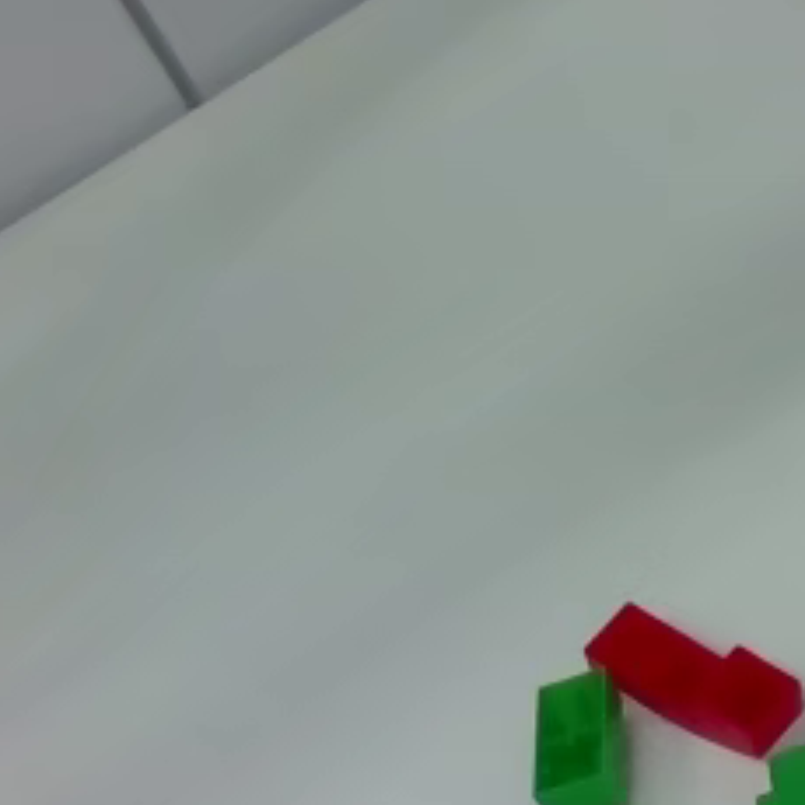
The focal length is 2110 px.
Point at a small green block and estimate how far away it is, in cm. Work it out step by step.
Pixel: (579, 785)
Opposite edges: (537, 747), (624, 747)
Size in pixels = 624 − 537 = 87 px
Physical size ≈ 1.8 cm
Depth = focal length × physical size ÷ size in pixels = 2110 × 1.8 ÷ 87 = 43.7 cm
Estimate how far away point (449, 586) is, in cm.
51.3
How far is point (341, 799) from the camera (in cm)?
47.3
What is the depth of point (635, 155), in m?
0.630
